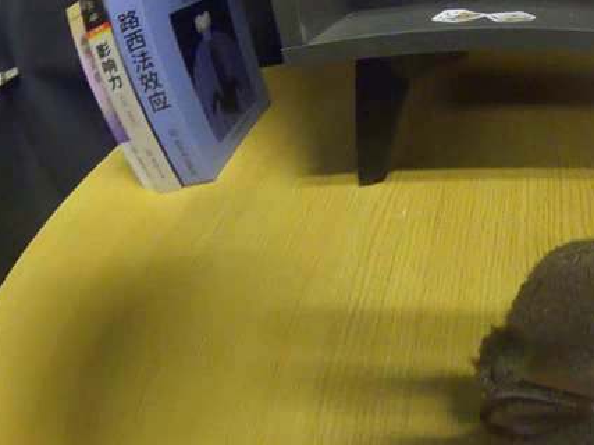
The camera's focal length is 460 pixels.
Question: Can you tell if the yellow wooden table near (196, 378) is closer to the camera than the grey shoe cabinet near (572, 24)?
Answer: no

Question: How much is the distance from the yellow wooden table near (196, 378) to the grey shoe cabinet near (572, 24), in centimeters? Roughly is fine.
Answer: approx. 28 centimeters

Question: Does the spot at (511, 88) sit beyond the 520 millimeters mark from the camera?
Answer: no

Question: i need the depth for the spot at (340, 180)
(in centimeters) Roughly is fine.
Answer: approx. 33 centimeters

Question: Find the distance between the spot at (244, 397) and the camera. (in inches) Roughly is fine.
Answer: approx. 8 inches

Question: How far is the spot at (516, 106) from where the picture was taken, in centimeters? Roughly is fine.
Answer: approx. 34 centimeters

